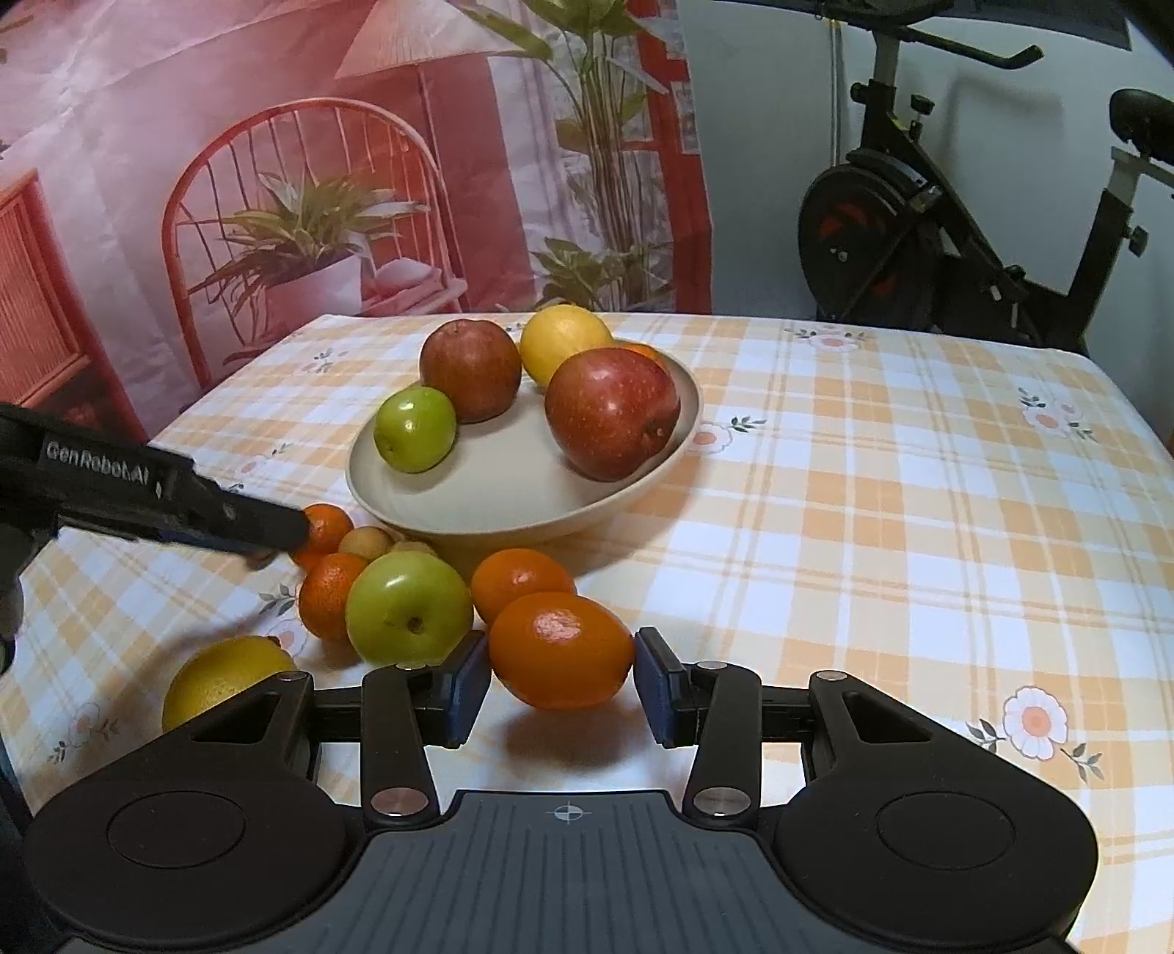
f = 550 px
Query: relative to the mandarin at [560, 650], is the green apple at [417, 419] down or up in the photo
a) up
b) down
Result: a)
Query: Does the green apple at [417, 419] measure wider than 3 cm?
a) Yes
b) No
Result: a)
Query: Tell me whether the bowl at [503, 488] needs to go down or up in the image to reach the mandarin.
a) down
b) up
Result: a)
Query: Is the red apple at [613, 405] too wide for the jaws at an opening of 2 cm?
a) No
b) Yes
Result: b)
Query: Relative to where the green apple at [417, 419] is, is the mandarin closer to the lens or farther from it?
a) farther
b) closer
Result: b)
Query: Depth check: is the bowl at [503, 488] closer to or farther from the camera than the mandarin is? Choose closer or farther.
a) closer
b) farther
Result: b)
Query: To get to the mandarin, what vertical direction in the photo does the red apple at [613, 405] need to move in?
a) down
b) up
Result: a)
